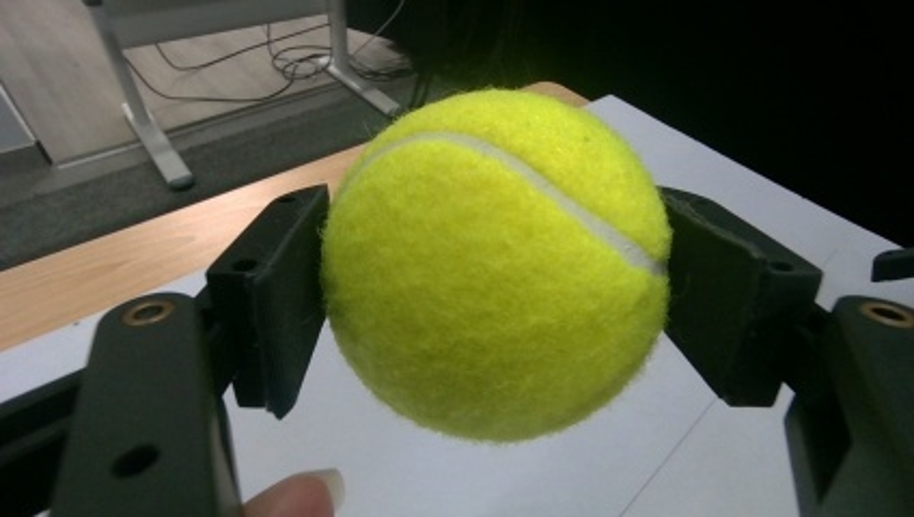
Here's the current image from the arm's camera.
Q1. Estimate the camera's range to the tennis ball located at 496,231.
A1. Estimated at 7.7 cm.

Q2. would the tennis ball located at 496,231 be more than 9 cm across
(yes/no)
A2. no

